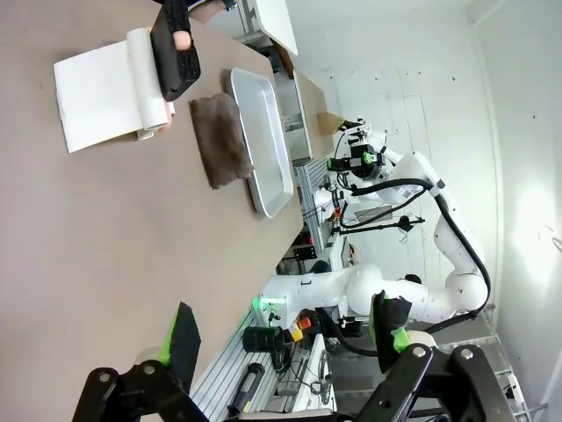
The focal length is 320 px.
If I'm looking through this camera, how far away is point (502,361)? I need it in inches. Approx. 114.2 in.
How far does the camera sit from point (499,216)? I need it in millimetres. Approx. 3537 mm.
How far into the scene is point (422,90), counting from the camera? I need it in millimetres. Approx. 3513 mm.
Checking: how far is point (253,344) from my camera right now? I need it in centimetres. Approx. 87.9 cm.
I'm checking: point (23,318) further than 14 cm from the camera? Yes.
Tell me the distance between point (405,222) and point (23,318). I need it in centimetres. Approx. 255.2 cm.
